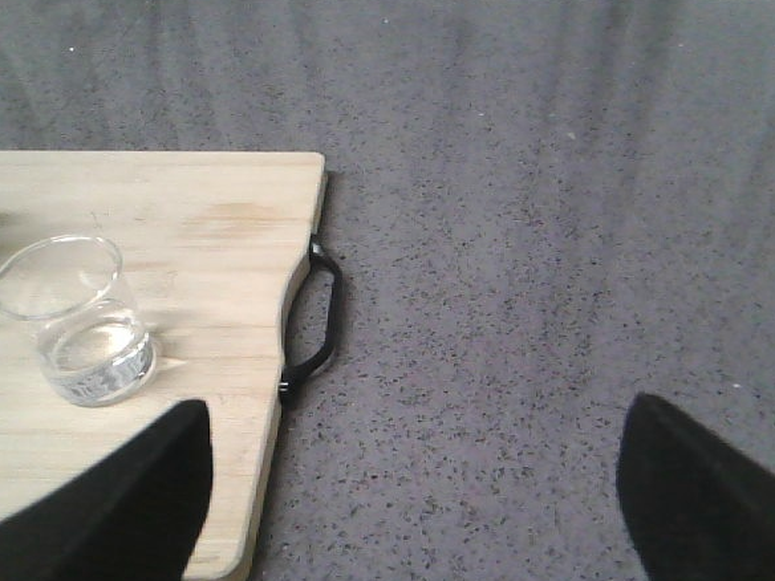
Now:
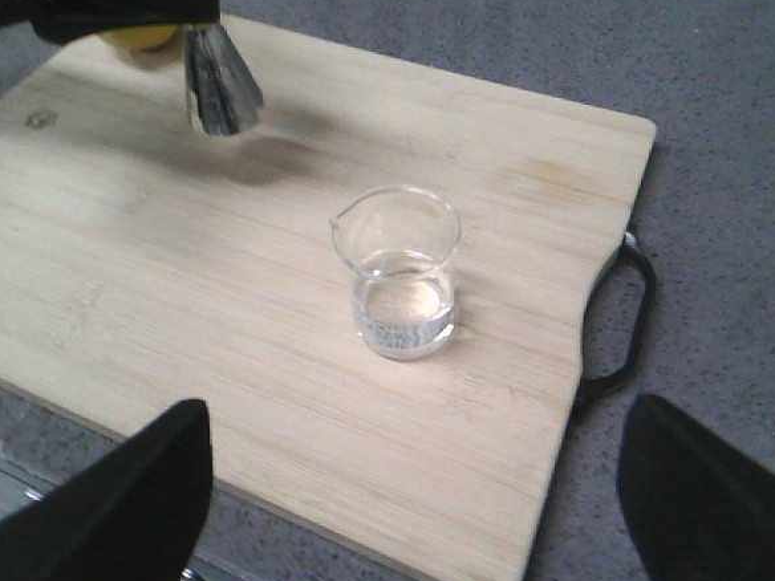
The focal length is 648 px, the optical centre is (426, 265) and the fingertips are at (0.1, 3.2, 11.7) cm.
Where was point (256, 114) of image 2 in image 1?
out of view
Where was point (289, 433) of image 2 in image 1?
out of view
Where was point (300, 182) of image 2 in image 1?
out of view
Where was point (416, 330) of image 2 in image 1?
[114, 371]
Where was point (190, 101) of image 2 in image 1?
out of view
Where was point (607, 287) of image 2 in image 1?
[305, 292]
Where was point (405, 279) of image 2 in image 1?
[94, 329]
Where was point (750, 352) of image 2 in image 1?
[428, 308]
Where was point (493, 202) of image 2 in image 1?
[185, 247]
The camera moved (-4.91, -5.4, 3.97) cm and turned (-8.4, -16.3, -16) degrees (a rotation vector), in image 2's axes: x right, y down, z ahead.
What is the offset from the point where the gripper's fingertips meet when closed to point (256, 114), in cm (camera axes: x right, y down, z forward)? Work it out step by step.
Same point in image 1: out of view, so can't triangulate
Depth ~ 33.3 cm
Right of the camera = (x - centre x) * depth / focal length = (256 - 426) * 33.3 / 648 = -8.7 cm
Down from the camera = (y - centre y) * depth / focal length = (114 - 265) * 33.3 / 648 = -7.8 cm
From the fingertips = (right, down, depth) - fingertips = (-8.7, -7.8, 33.3) - (0.1, 3.2, 11.7) = (-8.8, -11.0, 21.6) cm
Would closing now pinch that exact spot? no
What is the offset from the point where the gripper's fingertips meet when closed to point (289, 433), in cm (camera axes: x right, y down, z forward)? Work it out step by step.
Same point in image 1: out of view, so can't triangulate
Depth ~ 26.3 cm
Right of the camera = (x - centre x) * depth / focal length = (289 - 426) * 26.3 / 648 = -5.6 cm
Down from the camera = (y - centre y) * depth / focal length = (433 - 265) * 26.3 / 648 = 6.8 cm
From the fingertips = (right, down, depth) - fingertips = (-5.6, 6.8, 26.3) - (0.1, 3.2, 11.7) = (-5.7, 3.6, 14.6) cm
Would closing now pinch that exact spot? no
